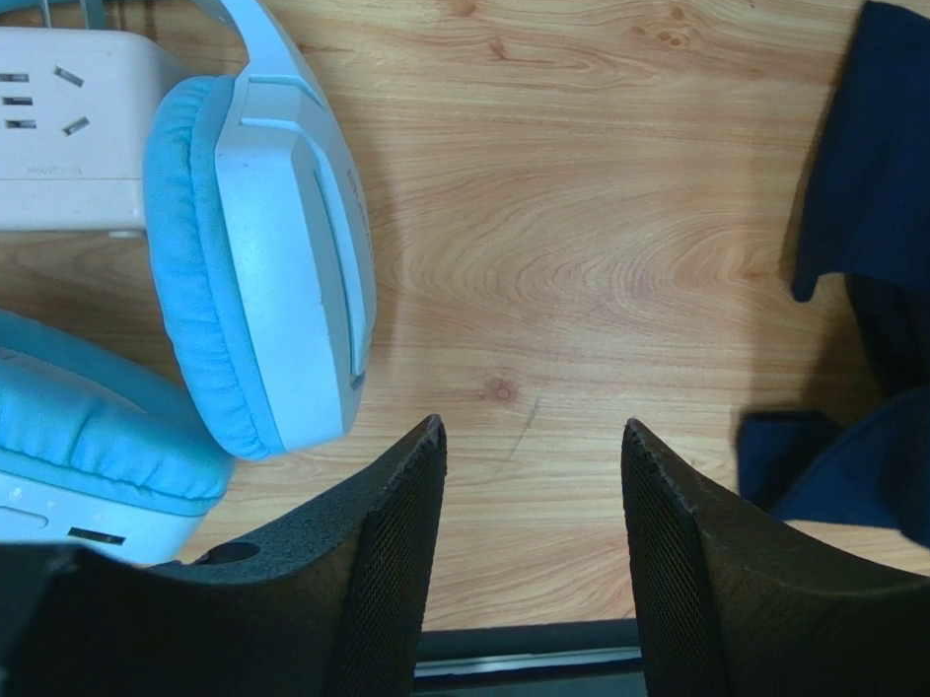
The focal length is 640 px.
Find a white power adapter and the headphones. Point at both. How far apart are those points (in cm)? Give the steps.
White power adapter: pixel (55, 92), depth ≈ 18.4 cm
Headphones: pixel (59, 449), depth ≈ 17.4 cm
Offset across the image ≈ 10.2 cm
Depth offset = 18.4 − 17.4 = 1.0 cm
Straight-line distance = √(offset across the image² + depth offset²) = √(10.2² + 1.0²) = 10.2 cm
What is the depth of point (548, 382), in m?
0.287
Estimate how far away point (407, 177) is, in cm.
26.0
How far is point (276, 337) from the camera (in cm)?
17.8
